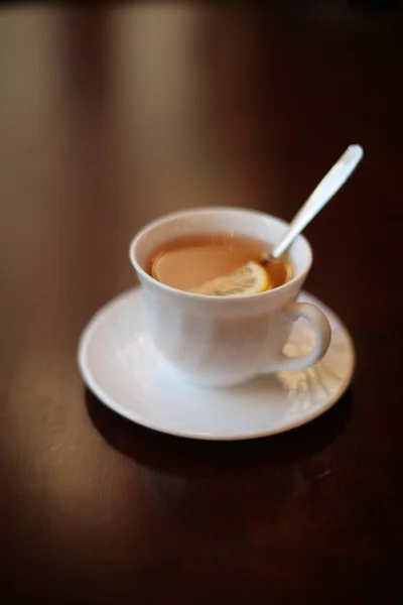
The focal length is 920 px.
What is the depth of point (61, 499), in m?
0.41
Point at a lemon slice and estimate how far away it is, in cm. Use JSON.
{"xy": [238, 282], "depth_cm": 47.2}
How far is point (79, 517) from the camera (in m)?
0.40
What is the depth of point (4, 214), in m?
0.64
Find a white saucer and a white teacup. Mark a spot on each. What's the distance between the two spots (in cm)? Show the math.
White saucer: pixel (196, 406), depth ≈ 45.5 cm
White teacup: pixel (227, 319), depth ≈ 43.4 cm
Gap in the image plane ≈ 4.6 cm
Depth gap = 45.5 - 43.4 = 2.1 cm
Straight-line distance = √(gap in the image plane² + depth gap²) = √(4.6² + 2.1²) = 5.1 cm
